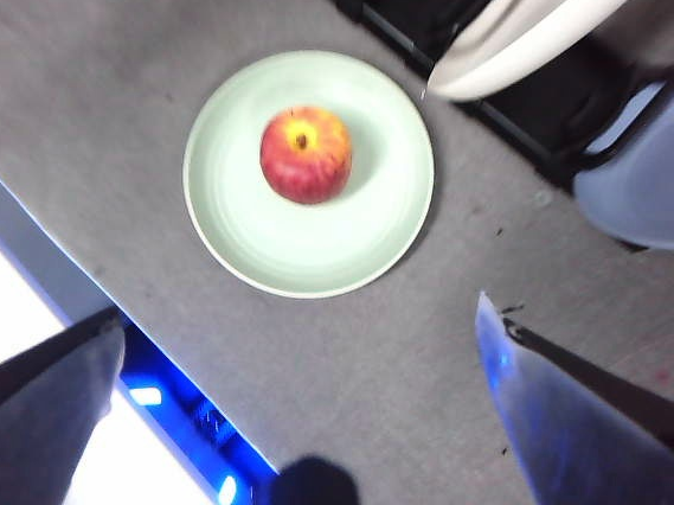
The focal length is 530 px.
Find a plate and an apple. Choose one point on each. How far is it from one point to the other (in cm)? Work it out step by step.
Plate: at (378, 222), depth ≈ 43.3 cm
Apple: at (306, 152), depth ≈ 38.1 cm
Offset in the image plane ≈ 7.7 cm
Depth offset = 43.3 − 38.1 = 5.2 cm
Total distance = √(offset in the image plane² + depth offset²) = √(7.7² + 5.2²) = 9.3 cm
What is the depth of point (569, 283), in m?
0.423
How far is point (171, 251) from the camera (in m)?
0.444
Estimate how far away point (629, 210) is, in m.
0.366
